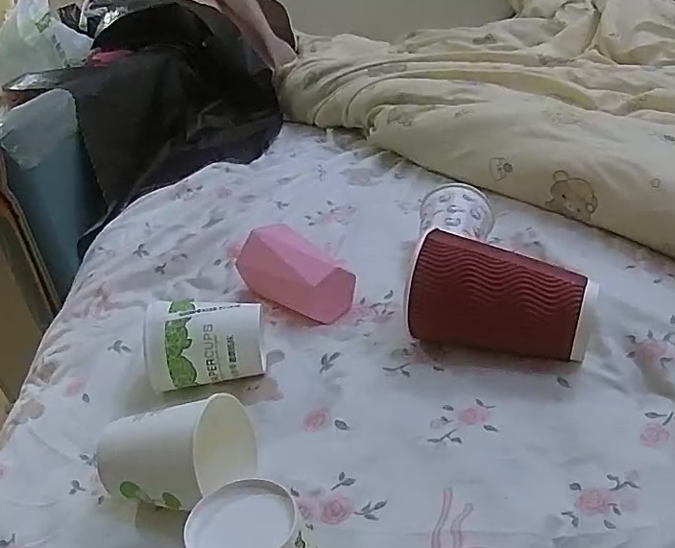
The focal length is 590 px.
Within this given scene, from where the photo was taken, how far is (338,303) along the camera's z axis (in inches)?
19.73

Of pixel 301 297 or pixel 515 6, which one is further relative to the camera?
pixel 515 6

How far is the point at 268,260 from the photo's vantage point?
513mm

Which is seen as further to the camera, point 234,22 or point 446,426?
point 234,22

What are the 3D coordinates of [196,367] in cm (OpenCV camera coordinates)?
(-10.3, 6.5, 41.7)

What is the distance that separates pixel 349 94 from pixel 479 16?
0.91 meters

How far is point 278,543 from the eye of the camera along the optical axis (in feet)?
0.75

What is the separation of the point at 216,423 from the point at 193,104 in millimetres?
972

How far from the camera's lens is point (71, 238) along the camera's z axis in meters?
0.68

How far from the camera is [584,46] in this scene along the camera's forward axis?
1.12 m

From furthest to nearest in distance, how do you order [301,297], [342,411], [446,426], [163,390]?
1. [301,297]
2. [163,390]
3. [342,411]
4. [446,426]

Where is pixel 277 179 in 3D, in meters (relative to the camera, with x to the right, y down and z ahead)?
(-0.081, -0.128, 0.789)

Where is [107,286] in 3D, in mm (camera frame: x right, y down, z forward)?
(-239, 5, 586)

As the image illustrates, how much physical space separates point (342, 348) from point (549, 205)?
0.28 m

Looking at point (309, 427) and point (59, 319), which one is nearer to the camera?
point (309, 427)

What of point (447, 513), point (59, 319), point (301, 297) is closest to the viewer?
point (447, 513)

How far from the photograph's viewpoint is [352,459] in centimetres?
35.5

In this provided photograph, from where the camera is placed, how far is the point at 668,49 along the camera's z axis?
0.92 metres

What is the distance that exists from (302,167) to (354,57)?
0.33 m

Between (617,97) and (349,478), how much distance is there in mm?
690

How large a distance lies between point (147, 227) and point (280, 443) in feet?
1.37

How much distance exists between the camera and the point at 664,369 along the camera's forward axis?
365mm

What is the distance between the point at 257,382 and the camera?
0.44 meters
